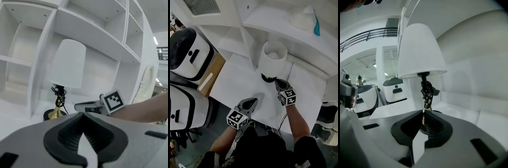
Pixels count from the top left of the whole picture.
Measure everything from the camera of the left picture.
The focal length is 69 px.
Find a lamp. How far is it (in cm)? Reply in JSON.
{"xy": [69, 65], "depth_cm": 23.1}
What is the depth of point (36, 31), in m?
0.36
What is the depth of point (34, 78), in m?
0.24
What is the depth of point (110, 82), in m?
0.71
